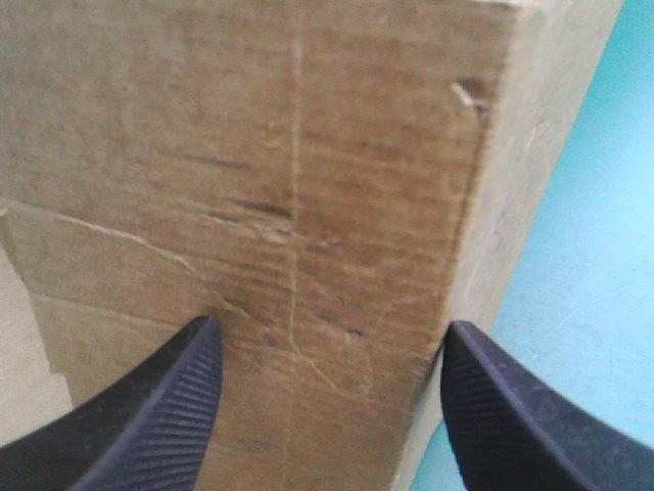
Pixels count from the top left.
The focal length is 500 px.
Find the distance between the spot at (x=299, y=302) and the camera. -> About 4.5 in from the camera.
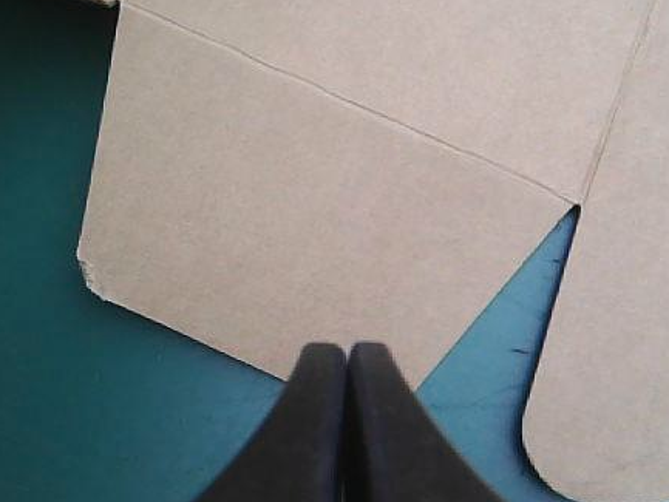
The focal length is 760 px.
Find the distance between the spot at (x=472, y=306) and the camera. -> About 10.2 in from the camera.
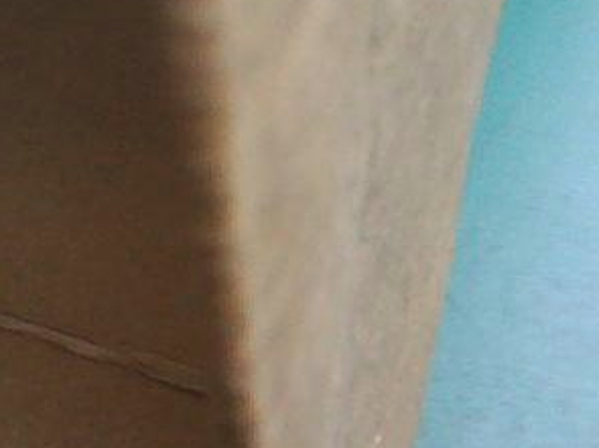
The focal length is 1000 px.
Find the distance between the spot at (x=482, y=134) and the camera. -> About 10.8 in from the camera.
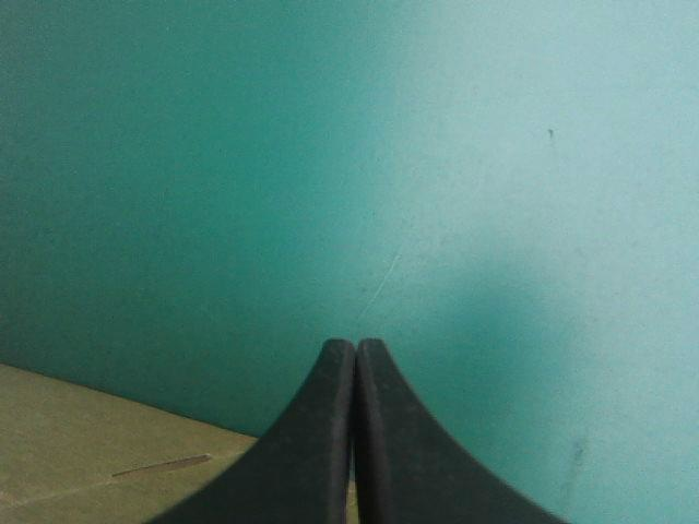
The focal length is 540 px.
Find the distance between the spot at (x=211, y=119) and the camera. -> About 12.0 in from the camera.
